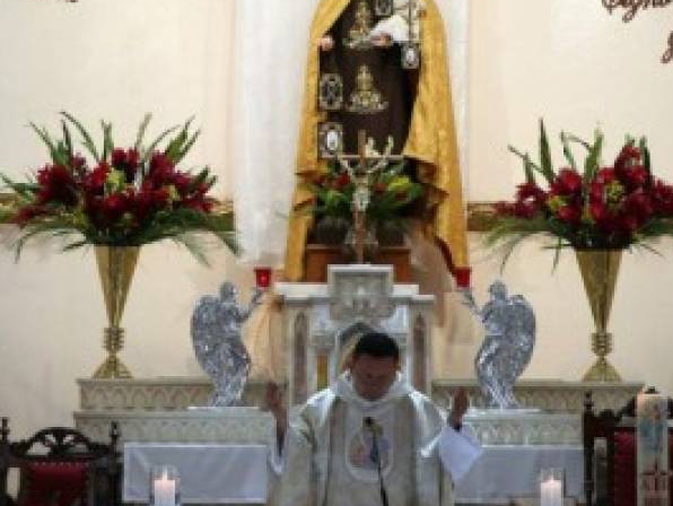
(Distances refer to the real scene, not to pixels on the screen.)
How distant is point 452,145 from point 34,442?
13.2ft

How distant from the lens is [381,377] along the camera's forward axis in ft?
32.6

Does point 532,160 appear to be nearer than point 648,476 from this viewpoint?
No

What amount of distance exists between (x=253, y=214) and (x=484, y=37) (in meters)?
1.87

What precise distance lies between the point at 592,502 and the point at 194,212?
2.91 metres

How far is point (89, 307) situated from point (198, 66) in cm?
176

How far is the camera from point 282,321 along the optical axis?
557 inches

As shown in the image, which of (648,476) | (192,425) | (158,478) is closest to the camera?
(648,476)

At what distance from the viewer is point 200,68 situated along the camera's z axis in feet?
50.9

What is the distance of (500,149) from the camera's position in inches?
607

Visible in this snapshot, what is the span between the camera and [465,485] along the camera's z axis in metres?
12.5

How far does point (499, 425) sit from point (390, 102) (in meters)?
2.65

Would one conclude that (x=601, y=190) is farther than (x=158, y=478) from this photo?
Yes

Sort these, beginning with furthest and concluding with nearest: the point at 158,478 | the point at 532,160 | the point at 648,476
1. the point at 532,160
2. the point at 158,478
3. the point at 648,476

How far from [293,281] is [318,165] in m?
0.73

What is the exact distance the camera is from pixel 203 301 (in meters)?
13.1

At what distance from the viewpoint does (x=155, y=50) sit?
15405mm

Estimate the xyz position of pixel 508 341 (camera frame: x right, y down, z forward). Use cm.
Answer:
(92, 47, 1308)

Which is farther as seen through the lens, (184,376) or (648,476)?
(184,376)

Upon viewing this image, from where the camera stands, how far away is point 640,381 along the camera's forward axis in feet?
47.7

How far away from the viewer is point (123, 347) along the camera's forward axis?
14.9 m

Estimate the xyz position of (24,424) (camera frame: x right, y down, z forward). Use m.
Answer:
(-1.86, 1.02, 14.56)

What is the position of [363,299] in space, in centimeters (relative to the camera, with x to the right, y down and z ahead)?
(14, 26, 1332)
